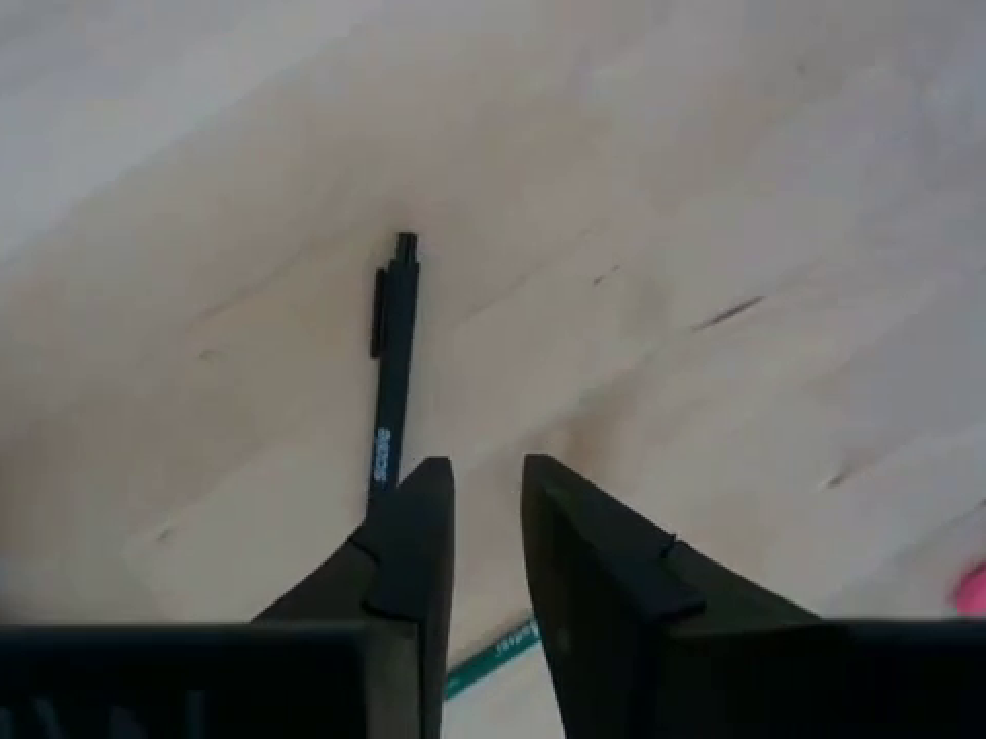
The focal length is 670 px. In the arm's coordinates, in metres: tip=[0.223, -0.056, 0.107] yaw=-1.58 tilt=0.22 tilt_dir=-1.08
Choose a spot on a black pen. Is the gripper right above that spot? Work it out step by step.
Black pen: pixel (389, 370)
Where the gripper would land: (386, 352)
Offset right in the picture ≈ 0.001 m
Offset up in the picture ≈ -0.006 m
Picture right, in the arm's axes = (cos(yaw), sin(yaw)) = (cos(-1.58), sin(-1.58)) = (-0.009, -1.000)
Picture up, in the arm's axes = (-sin(yaw), cos(yaw)) = (1.000, -0.009)
Move = offset right × picture right + offset up × picture up = 0.001 × (-0.009, -1.000) + (-0.006) × (1.000, -0.009) = (-0.006, -0.001) m
New position = tip + move = (0.223, -0.056) + (-0.006, -0.001) = (0.217, -0.057) m
Distance to move = √((-0.006)² + (-0.001)²) = 0.006 m
Lined up (within 0.02 m)? 0.006 < 0.02, so yes
